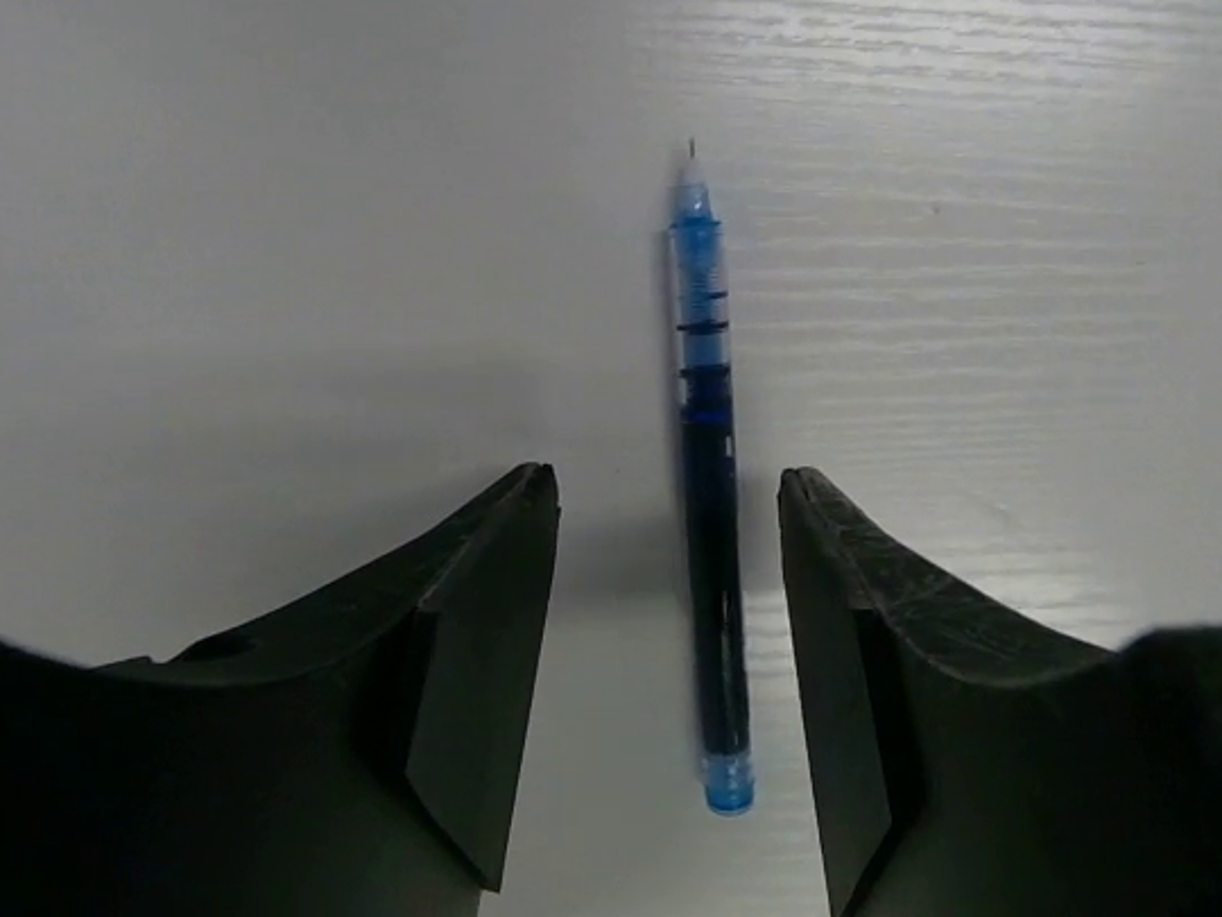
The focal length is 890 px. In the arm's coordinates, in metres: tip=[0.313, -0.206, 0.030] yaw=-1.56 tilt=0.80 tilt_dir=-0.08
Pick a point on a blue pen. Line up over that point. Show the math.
Blue pen: pixel (709, 469)
Going straight down, the gripper lands at: (660, 468)
Gap right in the picture ~ 0.008 m
Gap up in the picture ~ 0.001 m
Picture right, in the arm's axes = (cos(yaw), sin(yaw)) = (cos(-1.56), sin(-1.56)) = (0.011, -1.000)
Picture up, in the arm's axes = (-sin(yaw), cos(yaw)) = (1.000, 0.011)
Move = gap right * picture right + gap up * picture up = 0.008 * (0.011, -1.000) + 0.001 * (1.000, 0.011) = (0.001, -0.008) m
Goal = tip + move = (0.313, -0.206) + (0.001, -0.008) = (0.314, -0.214) m
Length of the move = sqrt(0.001**2 + (-0.008)**2) = 0.008 m
Lined up to begin with (within 0.02 m)? 0.008 < 0.02, so yes
